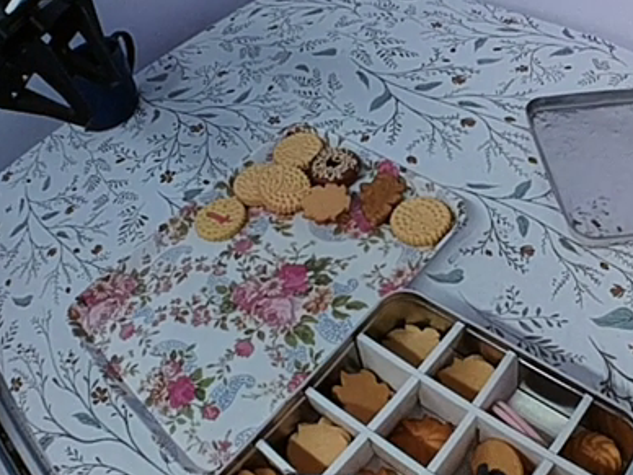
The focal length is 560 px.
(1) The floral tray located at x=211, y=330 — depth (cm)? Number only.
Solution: 40
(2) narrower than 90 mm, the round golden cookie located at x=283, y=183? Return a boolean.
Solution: True
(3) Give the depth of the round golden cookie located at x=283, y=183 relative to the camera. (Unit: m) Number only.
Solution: 0.47
